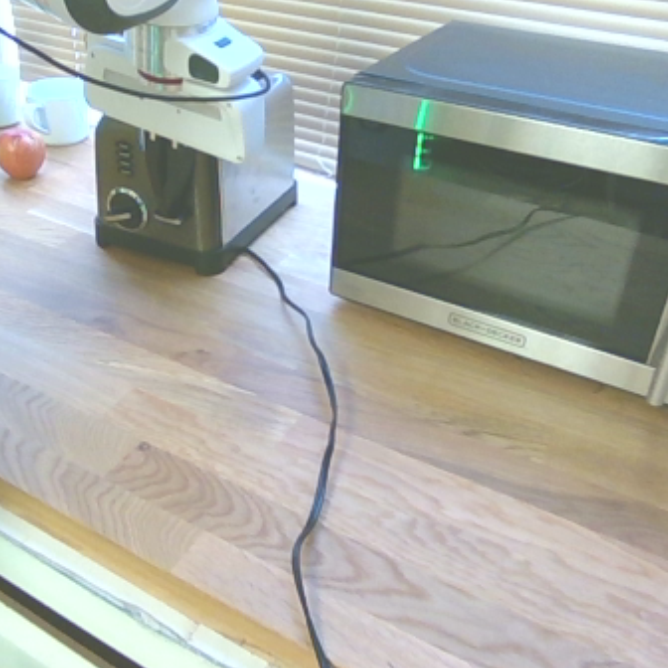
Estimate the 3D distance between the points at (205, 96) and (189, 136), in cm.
4.9
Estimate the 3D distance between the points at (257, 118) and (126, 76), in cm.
14.5
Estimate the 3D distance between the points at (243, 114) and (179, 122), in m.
0.08
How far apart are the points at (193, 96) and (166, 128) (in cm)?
5.1
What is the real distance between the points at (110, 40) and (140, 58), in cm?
7.9
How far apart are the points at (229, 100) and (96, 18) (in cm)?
14.4
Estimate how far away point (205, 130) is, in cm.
74.6
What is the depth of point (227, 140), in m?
0.74
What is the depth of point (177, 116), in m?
0.76
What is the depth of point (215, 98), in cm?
72.0
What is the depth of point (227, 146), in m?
0.74
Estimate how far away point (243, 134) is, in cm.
72.0
